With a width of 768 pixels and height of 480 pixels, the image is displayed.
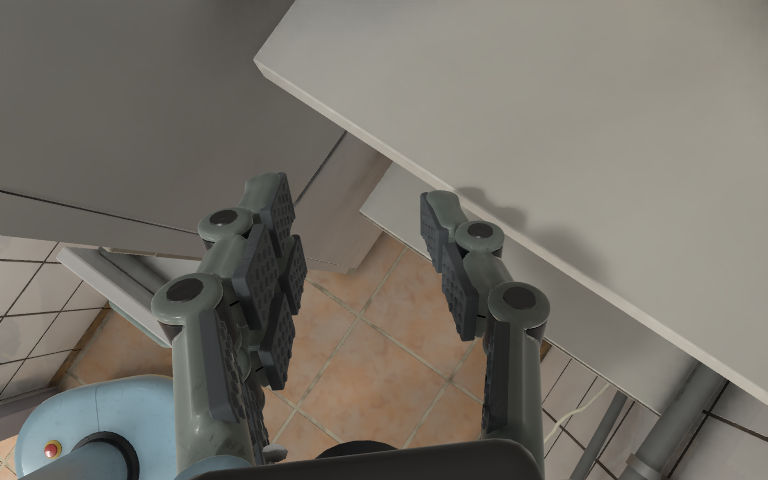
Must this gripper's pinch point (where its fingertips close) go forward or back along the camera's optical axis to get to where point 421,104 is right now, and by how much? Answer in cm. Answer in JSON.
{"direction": "forward", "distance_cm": 5.2}

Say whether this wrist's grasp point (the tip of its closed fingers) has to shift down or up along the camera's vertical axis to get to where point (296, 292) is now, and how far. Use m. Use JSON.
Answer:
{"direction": "down", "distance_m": 0.022}

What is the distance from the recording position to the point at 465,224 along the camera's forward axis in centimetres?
12.7

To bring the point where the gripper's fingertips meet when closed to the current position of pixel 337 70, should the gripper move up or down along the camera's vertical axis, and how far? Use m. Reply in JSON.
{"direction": "up", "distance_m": 0.082}

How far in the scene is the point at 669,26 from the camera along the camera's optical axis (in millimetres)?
194

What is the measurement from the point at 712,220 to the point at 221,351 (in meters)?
0.212

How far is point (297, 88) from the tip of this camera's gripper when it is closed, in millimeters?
99

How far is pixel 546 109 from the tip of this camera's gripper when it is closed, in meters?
0.116

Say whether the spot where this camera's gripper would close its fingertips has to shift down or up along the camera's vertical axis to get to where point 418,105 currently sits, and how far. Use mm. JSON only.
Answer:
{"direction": "up", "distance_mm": 63}

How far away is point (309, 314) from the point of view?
1.309m

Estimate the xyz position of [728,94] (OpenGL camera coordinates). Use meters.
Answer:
(0.162, 0.068, -0.189)

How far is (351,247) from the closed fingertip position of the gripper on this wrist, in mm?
834

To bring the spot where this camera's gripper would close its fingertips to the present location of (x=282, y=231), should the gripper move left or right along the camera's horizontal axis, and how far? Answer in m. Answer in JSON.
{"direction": "left", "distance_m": 0.024}

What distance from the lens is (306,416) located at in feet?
4.194

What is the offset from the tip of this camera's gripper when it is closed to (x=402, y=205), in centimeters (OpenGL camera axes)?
(3.8, 5.2, -49.9)

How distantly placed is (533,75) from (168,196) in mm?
229

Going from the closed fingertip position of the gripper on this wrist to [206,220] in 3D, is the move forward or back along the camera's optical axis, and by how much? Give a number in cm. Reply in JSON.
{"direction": "back", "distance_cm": 3.2}

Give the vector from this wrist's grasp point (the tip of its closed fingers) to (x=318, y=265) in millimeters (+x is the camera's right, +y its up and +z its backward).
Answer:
(-117, -52, -630)

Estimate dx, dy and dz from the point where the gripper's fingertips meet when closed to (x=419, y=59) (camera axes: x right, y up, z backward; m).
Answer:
(0.026, 0.086, -0.054)

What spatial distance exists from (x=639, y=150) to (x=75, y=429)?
138.0 centimetres
